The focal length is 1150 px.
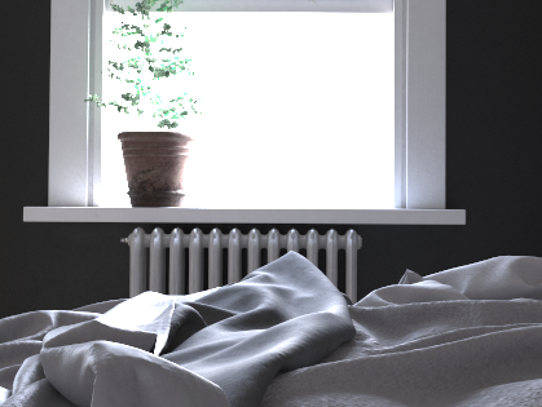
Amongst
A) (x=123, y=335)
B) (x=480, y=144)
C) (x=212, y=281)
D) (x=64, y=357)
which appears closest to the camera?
(x=64, y=357)

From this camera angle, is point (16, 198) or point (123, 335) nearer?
point (123, 335)

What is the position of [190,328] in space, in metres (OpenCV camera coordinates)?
(-0.15, 0.23, 2.15)

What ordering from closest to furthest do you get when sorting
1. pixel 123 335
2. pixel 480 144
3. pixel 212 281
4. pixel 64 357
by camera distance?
pixel 64 357 < pixel 123 335 < pixel 212 281 < pixel 480 144

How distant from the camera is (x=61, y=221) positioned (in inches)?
205

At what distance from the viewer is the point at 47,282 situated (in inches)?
217

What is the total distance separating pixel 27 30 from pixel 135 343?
13.8ft

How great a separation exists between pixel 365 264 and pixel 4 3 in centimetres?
213

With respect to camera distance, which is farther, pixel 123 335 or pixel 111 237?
pixel 111 237

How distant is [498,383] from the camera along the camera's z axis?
1779 millimetres

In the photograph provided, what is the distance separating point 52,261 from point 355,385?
13.3 ft

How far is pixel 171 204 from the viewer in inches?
205

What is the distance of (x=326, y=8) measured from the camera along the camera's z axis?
5384 millimetres

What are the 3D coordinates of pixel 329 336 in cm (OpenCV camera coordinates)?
(9, 21, 186)

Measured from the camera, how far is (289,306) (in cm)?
236

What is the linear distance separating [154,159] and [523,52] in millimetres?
1813

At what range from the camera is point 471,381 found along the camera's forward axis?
176 cm

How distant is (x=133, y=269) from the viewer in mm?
5089

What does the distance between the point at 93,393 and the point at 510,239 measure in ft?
14.2

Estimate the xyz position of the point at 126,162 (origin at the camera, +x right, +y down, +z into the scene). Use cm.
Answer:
(-66, -19, 524)

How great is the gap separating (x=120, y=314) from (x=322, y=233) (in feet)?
10.1

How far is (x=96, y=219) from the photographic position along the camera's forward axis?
17.0 feet
